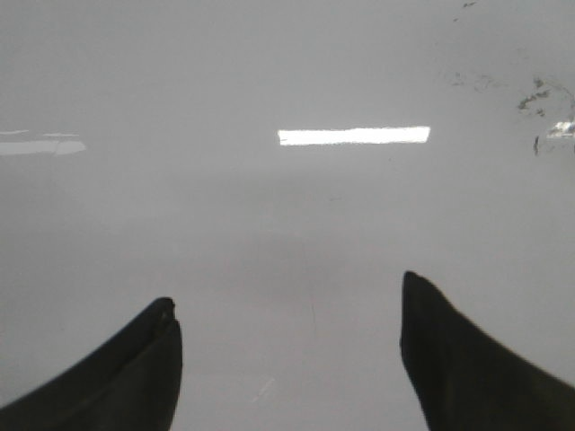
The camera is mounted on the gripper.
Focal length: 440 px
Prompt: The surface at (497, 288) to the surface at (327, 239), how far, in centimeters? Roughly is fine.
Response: Somewhere around 14 centimeters.

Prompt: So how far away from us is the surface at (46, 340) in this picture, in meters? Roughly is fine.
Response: Roughly 0.39 meters.

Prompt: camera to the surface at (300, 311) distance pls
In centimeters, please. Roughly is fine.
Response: Depth: 37 centimeters.

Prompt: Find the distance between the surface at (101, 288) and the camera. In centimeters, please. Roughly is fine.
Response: It's roughly 38 centimeters from the lens.

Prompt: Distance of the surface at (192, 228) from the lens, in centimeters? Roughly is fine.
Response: It's about 37 centimeters away.

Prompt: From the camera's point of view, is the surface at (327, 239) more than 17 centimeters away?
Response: yep

